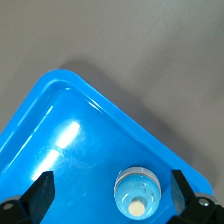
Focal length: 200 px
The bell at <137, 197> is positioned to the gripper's right.
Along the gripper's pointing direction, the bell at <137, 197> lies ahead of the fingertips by 7.3 centimeters.
